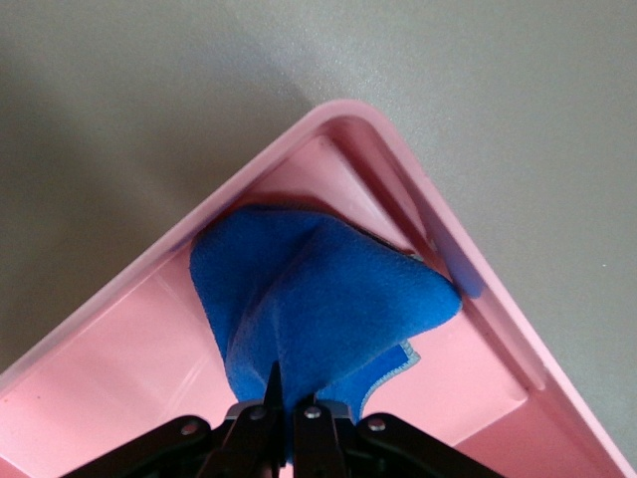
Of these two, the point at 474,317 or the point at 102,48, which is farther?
the point at 474,317

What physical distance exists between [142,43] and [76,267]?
0.125 metres

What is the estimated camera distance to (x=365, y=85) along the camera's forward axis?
189 millimetres

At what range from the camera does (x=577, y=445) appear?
0.696 feet

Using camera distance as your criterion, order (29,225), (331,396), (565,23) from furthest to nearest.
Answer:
(29,225) → (565,23) → (331,396)

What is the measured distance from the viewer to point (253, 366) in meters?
0.160

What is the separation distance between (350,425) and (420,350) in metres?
0.128

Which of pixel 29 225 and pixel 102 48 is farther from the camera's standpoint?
pixel 29 225

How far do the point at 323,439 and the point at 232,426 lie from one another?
0.097 feet

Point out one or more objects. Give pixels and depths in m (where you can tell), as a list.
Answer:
- blue cloth (314, 304): 0.149 m
- pink bin (478, 299)

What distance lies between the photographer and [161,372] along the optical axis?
0.765ft

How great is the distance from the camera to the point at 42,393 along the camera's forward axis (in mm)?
234

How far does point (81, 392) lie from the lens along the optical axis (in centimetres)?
23.5

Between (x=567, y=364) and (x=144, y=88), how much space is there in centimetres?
29.6

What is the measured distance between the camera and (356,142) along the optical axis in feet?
0.607

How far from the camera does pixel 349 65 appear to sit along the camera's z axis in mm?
186

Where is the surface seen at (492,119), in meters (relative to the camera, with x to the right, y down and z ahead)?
(0.088, -0.062, 0.197)

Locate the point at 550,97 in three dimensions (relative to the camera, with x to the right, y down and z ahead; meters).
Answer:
(0.117, -0.073, 0.194)
